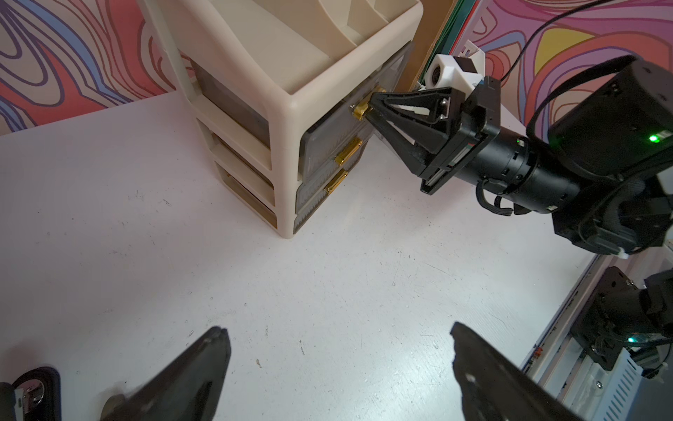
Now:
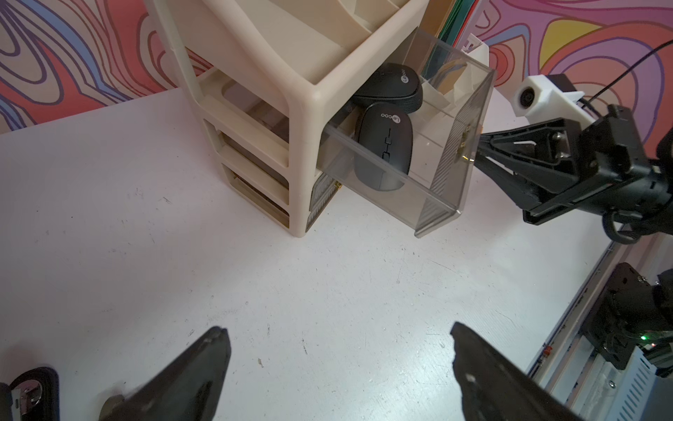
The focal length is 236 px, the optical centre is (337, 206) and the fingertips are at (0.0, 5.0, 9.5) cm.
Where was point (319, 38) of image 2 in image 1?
[309, 48]
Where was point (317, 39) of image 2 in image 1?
[306, 48]
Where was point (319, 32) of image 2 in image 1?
[309, 42]
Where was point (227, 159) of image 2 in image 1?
[220, 158]
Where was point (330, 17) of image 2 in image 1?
[320, 29]
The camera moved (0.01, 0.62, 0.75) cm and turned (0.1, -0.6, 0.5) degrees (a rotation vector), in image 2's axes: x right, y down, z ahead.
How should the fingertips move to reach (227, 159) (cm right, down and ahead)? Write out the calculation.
Match in image 1: (220, 158)
Lens distortion: small
Without the rotation = (220, 158) rotated by (-0.1, 0.6, -0.5) degrees = (223, 160)
Disparity in x = 223 - 227 = -4 px, too small to triangulate
Depth ≈ 29.8 cm
Right of the camera ≈ -13.9 cm
Down from the camera ≈ -5.6 cm
Offset = (right, down, depth) - fingertips = (-13.9, -5.6, 29.8) - (0.0, 5.0, 9.5) = (-13.9, -10.6, 20.3) cm
Between the fingers? no
